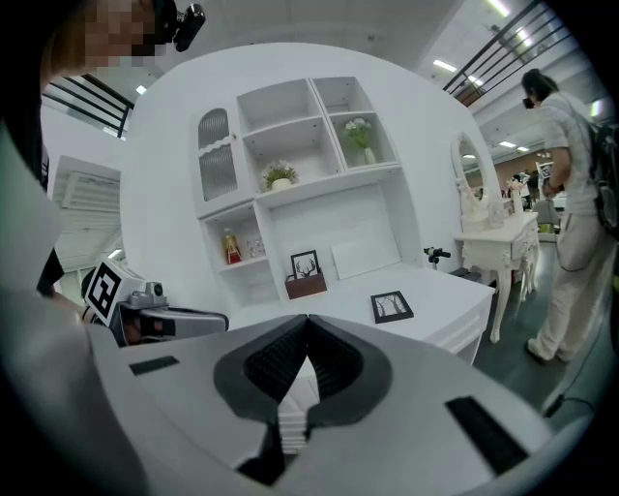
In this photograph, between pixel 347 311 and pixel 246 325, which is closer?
pixel 347 311

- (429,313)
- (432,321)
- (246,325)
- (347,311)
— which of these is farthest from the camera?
(246,325)

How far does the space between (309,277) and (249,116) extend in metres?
1.045

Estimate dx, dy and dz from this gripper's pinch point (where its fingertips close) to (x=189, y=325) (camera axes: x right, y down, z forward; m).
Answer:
(-0.123, 0.033, 0.011)

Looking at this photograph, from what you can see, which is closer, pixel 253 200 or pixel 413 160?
pixel 253 200

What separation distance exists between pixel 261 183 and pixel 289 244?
38.1 centimetres

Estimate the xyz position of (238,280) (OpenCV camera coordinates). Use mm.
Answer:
(-408, 201, 762)

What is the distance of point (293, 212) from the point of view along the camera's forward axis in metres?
0.840

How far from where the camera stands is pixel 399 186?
25.34 inches

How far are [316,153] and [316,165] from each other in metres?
0.079

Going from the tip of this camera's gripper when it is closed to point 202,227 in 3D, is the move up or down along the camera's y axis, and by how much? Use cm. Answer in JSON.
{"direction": "up", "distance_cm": 13.5}

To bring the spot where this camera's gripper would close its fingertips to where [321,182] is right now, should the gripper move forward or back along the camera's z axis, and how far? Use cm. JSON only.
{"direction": "forward", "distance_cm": 50.8}

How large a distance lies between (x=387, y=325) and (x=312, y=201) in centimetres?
71.3

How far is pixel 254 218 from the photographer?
82.2cm

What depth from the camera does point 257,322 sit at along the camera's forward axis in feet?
1.830

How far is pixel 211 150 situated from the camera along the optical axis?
551 millimetres

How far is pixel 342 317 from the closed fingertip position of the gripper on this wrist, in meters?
0.423

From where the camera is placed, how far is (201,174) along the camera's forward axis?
564 mm

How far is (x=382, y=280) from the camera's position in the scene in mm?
652

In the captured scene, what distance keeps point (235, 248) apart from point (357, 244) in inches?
26.62

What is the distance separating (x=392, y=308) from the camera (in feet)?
1.325

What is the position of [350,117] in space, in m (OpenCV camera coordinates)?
(0.199, -0.637, 0.584)

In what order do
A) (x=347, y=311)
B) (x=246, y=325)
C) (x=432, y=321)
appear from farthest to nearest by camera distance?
(x=246, y=325), (x=347, y=311), (x=432, y=321)

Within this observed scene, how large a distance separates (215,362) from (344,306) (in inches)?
21.65

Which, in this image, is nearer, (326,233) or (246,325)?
(246,325)

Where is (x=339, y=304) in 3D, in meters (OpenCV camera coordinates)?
(0.116, 0.239, 0.553)

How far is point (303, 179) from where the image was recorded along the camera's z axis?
2.668 ft
